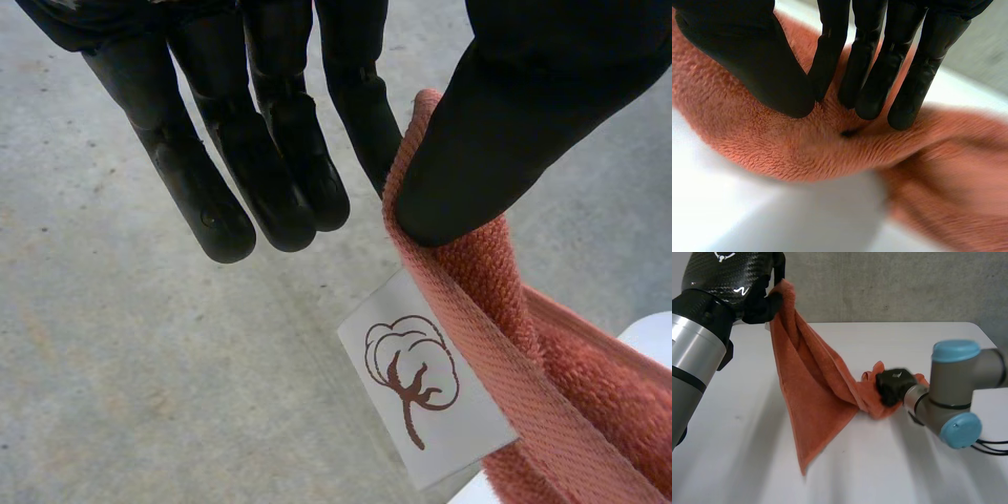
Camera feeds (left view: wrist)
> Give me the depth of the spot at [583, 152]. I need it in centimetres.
101.1 centimetres
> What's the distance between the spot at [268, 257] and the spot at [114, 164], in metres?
0.317 metres
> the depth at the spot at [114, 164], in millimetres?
722 millimetres
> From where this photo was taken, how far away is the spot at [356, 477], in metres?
0.676 metres
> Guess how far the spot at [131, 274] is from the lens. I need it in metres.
0.678 metres
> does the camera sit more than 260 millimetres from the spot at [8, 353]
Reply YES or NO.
YES
